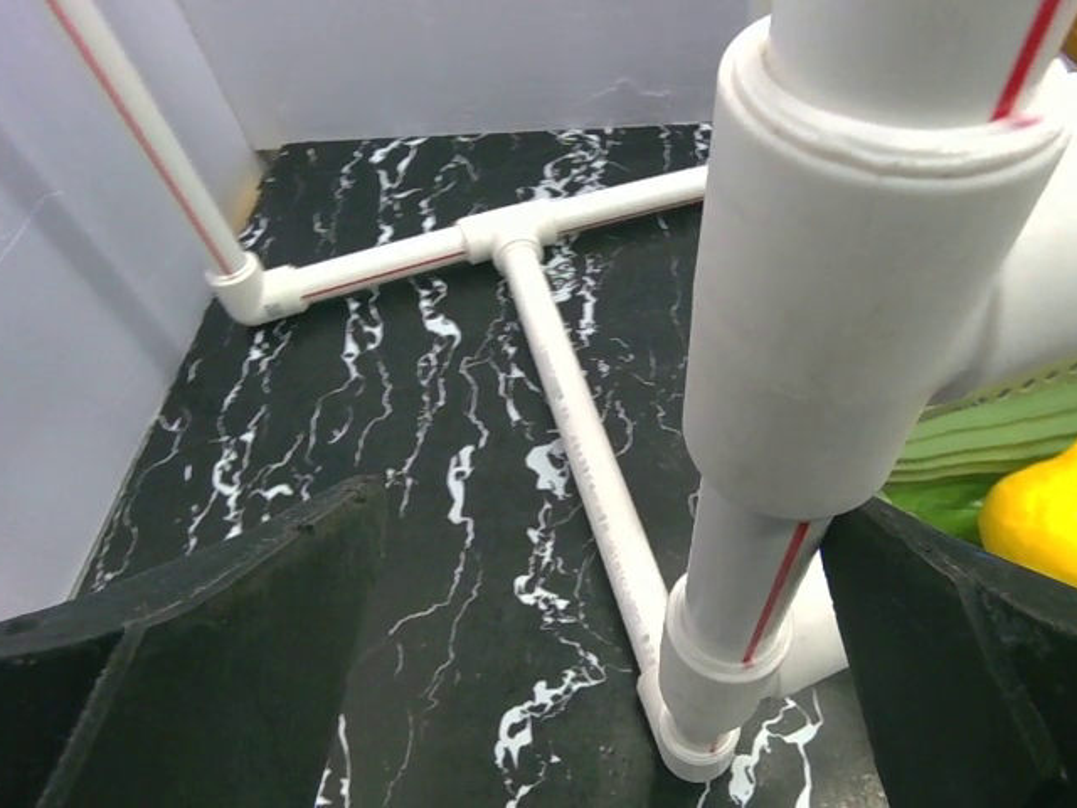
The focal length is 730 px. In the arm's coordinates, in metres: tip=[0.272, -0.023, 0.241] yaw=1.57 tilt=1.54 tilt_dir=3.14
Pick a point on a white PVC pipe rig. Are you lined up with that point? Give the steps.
White PVC pipe rig: pixel (852, 337)
Going straight down, the gripper lands at: (626, 759)
Error right in the image ≈ 0.037 m
Error up in the image ≈ -0.009 m, ignoring height (the point only appears above the landing spot because of the viewpoint)
Image right, in the arm's axes = (cos(yaw), sin(yaw)) = (cos(1.57), sin(1.57)) = (0.001, 1.000)
Image up, in the arm's axes = (-sin(yaw), cos(yaw)) = (-1.000, 0.001)
Move = error right × image right + error up × image up = 0.037 × (0.001, 1.000) + (-0.009) × (-1.000, 0.001) = (0.009, 0.037) m
New position = tip + move = (0.272, -0.023) + (0.009, 0.037) = (0.281, 0.014) m
Length of the move = √(0.009² + 0.037²) = 0.038 m
Lined up (within 0.02 m)? 0.038 ≥ 0.02, so no
